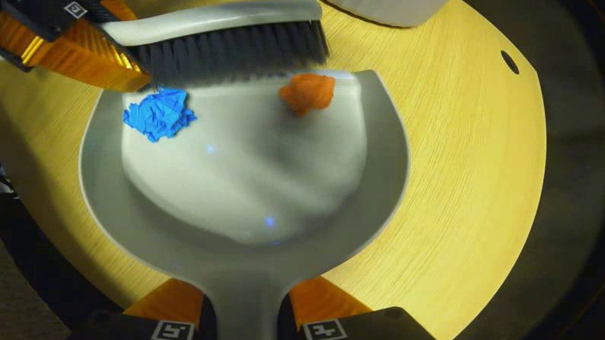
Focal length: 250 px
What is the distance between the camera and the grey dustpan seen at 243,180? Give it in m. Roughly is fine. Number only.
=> 0.16
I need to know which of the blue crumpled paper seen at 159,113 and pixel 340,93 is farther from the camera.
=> pixel 340,93
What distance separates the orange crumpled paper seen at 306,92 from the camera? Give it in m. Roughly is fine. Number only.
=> 0.16
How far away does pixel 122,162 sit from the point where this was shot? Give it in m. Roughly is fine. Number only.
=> 0.14
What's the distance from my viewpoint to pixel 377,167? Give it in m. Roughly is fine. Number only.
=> 0.16
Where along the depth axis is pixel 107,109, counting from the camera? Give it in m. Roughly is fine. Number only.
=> 0.13
